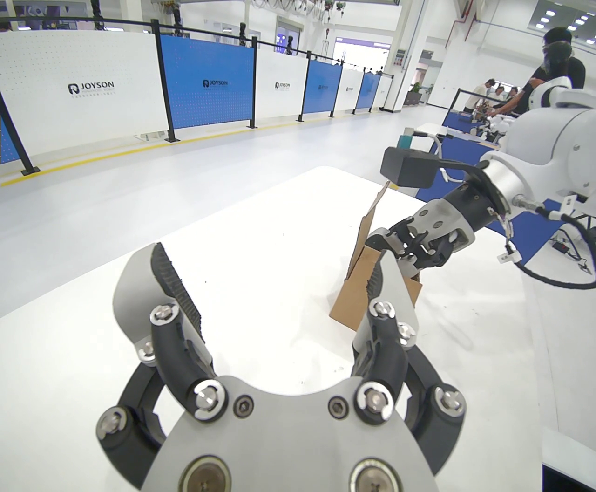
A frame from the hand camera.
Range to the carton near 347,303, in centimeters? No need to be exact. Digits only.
29
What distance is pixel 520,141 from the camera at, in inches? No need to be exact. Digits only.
8
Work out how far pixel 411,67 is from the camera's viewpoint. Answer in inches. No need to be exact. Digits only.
195
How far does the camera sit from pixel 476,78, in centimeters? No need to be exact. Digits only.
479
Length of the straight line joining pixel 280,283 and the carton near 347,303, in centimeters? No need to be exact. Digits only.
11
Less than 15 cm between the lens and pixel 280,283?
nope
